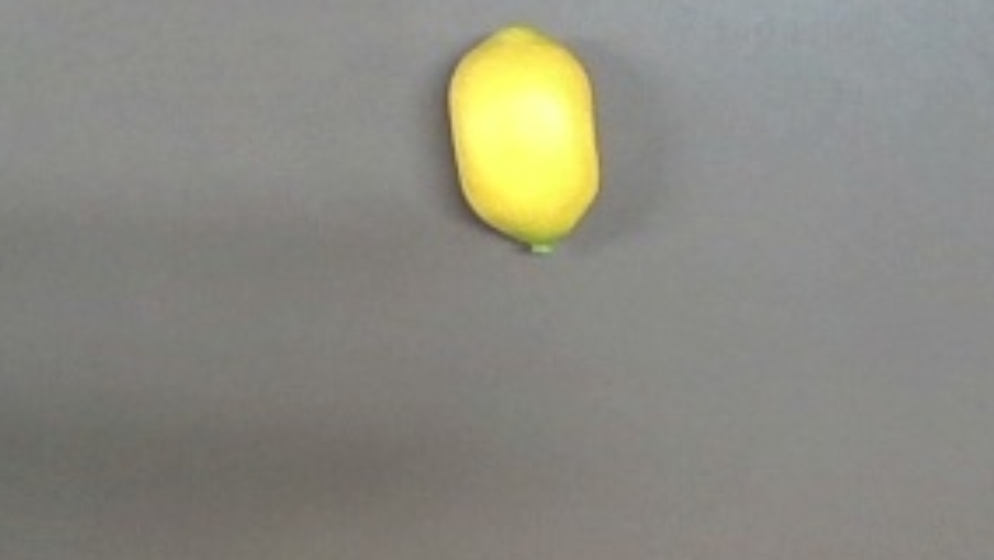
Q1. Would the lemon at (523, 138) go between two walls 10 cm apart? Answer in JSON.
A1. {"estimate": true}

Q2. Tell me how long the lemon at (523, 138) is, end to end. Give it in centimetres. Answer in JSON.
A2. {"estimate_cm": 8.9}

